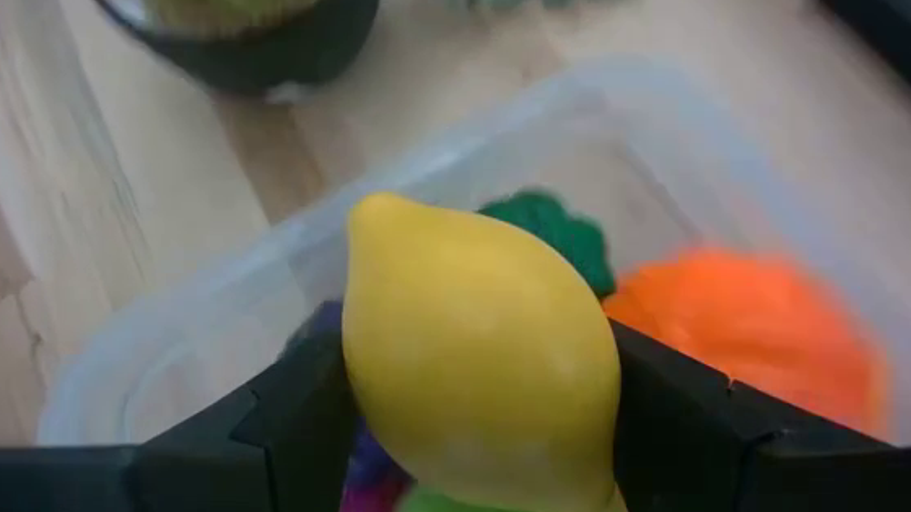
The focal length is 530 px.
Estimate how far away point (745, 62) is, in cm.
19.9
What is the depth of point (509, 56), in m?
0.211
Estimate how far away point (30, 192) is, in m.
0.215
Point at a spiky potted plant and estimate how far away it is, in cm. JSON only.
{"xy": [252, 13], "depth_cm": 15.2}
